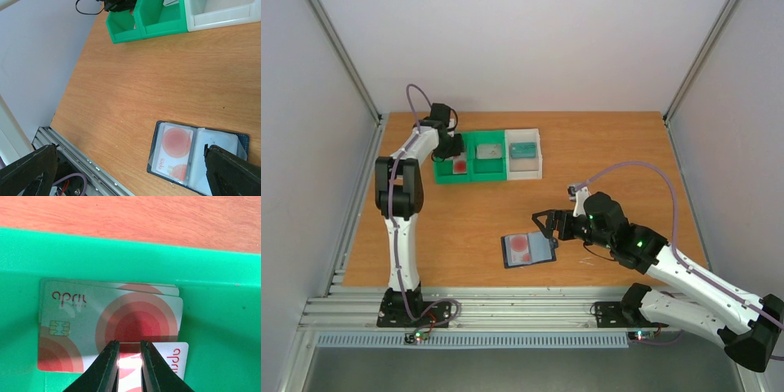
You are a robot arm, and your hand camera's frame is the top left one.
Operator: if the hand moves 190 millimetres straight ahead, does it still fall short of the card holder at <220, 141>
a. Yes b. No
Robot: b
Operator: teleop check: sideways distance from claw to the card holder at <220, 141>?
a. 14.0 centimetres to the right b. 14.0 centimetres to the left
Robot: a
